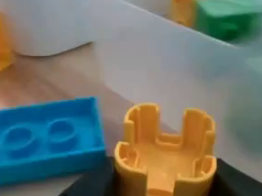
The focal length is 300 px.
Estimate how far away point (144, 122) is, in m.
0.110
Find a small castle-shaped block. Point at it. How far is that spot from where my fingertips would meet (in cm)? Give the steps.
Where the fingertips would meet: at (163, 171), depth ≈ 10.9 cm
Small castle-shaped block: at (165, 157), depth ≈ 10.9 cm
Forward = object depth − fingertip depth = 10.9 − 10.9 = 0.0 cm
Right of the fingertips ≈ 0.1 cm
Down from the fingertips ≈ -0.5 cm
Straight-line distance = √(forward² + right² + down²) = √(0.0² + 0.1² + (-0.5)²) = 0.5 cm
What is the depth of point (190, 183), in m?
0.087
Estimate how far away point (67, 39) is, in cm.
17.3
